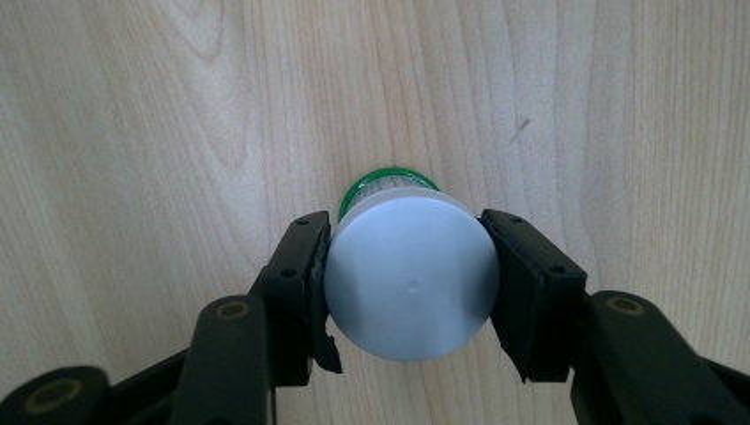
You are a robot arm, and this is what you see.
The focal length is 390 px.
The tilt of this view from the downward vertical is 14 deg.
